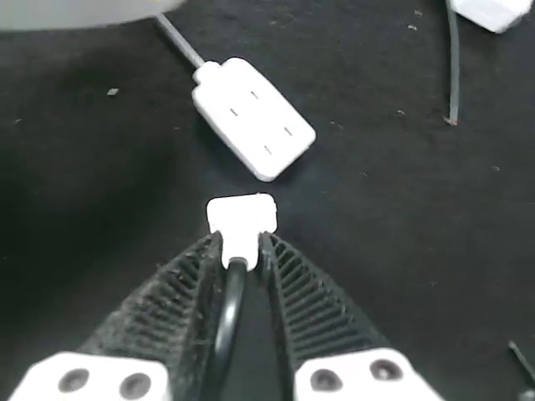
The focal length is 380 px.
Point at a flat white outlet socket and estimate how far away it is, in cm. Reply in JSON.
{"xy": [255, 129], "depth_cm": 16.1}
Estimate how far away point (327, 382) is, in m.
0.074
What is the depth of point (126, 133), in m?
0.172
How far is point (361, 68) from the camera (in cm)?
18.9
